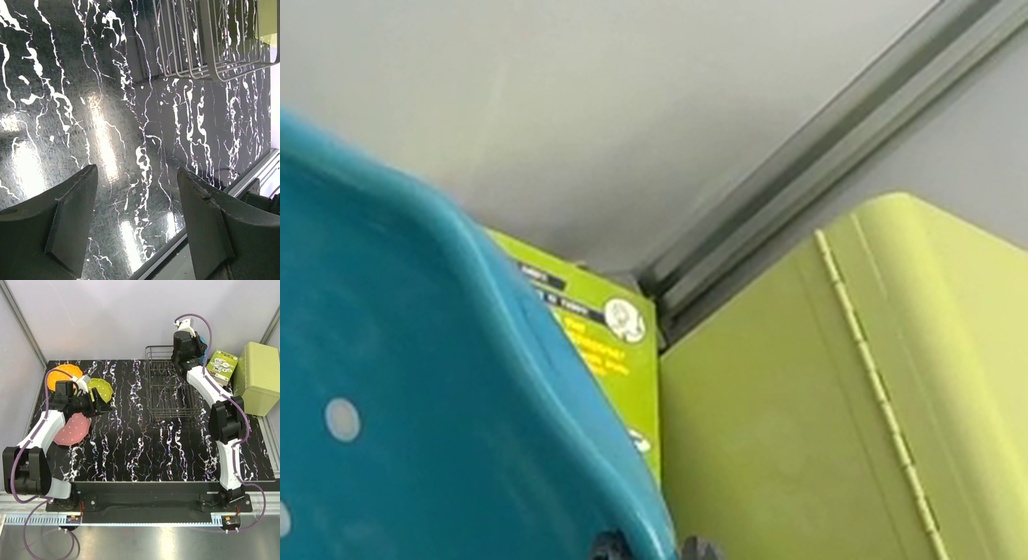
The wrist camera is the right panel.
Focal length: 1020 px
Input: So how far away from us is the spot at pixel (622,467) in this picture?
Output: about 13.4 centimeters
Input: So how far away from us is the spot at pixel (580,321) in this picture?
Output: about 44.2 centimeters
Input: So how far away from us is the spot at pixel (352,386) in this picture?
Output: about 17.0 centimeters
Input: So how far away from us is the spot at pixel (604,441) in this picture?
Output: about 13.6 centimeters
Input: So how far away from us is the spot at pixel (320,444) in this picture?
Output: about 17.4 centimeters
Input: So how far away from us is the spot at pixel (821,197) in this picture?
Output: about 55.2 centimeters
